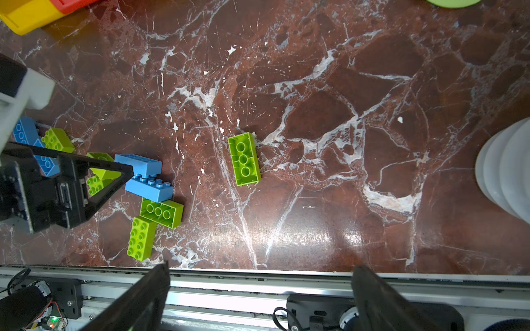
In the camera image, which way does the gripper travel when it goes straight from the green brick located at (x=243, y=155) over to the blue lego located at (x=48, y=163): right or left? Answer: left
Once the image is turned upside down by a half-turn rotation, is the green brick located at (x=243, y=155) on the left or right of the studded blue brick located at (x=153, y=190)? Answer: left
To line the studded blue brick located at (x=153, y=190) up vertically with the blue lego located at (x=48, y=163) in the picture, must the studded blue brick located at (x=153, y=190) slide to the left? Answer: yes
